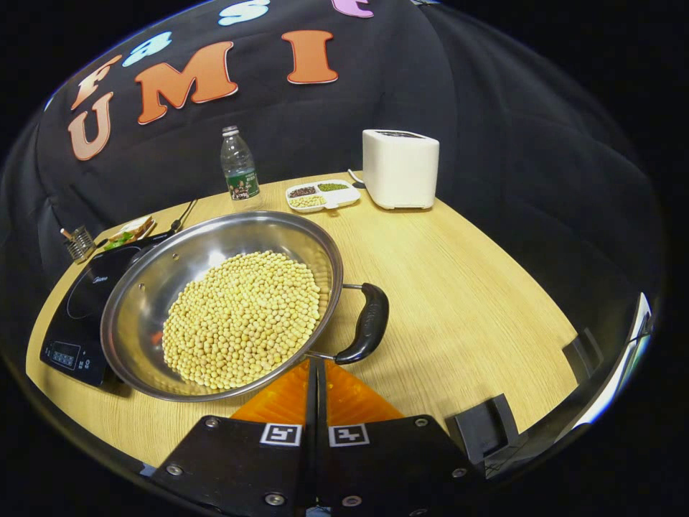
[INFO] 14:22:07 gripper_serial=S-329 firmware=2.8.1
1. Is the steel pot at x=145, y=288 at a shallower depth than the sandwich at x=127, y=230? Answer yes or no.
yes
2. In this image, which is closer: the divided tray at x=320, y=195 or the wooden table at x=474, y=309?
wooden table
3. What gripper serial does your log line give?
S-329
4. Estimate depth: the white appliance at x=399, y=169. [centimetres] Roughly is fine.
39
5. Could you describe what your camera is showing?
A metal pan full of yellowish beans sits on a wooden table in front of my gripper, with a bottle, a divided dish and a white appliance behind it against a black curtain.
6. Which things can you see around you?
Pan, beans, bottle, divided dish, white appliance, cooktop, table, black curtain, letters.
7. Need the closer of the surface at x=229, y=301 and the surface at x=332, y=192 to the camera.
surface at x=229, y=301
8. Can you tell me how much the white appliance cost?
No, I can't tell its price.
